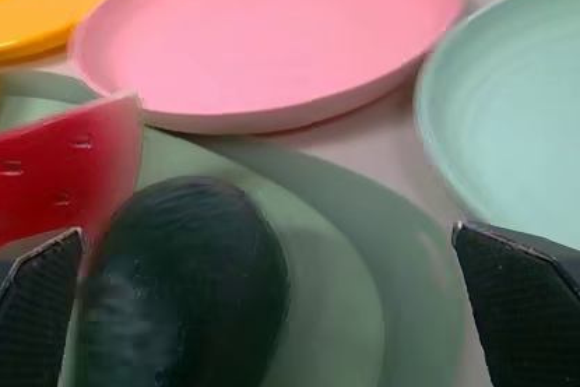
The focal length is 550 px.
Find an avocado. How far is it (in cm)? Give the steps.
Position in the image: (183, 299)
Edges: (75, 343), (268, 362)
Size in pixels = √((268 − 75)² + (362 − 343)²) = 194 px
Physical size ≈ 5.0 cm
Depth = focal length × physical size / size in pixels = 550 × 5.0 / 194 = 14.2 cm
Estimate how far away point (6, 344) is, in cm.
6.8
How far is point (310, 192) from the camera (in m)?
0.203
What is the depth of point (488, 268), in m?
0.090
